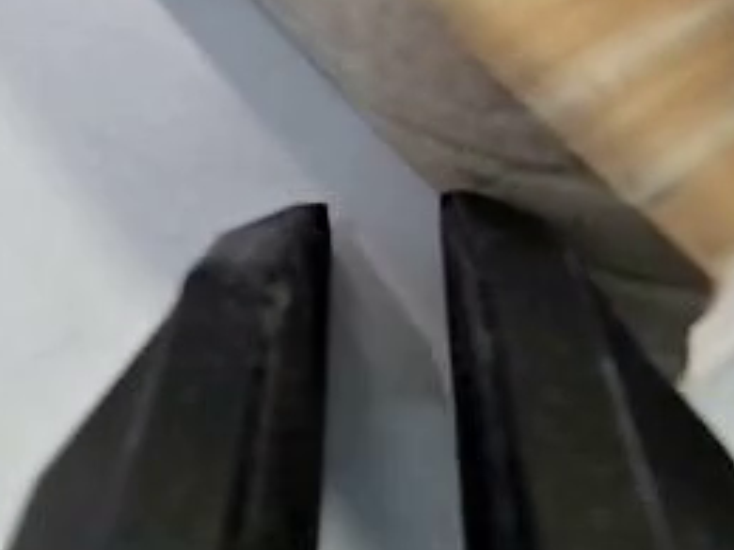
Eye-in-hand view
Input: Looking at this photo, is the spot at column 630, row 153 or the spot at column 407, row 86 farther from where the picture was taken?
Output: spot at column 407, row 86
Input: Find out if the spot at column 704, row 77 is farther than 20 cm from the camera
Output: no
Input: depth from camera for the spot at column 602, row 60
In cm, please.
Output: 7.7
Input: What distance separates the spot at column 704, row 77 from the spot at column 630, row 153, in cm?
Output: 1.1
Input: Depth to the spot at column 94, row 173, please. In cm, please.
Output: 10.7
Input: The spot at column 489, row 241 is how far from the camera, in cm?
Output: 7.9
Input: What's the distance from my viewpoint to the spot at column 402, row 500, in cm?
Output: 8.8
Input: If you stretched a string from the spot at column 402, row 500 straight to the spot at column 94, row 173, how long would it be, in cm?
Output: 5.5
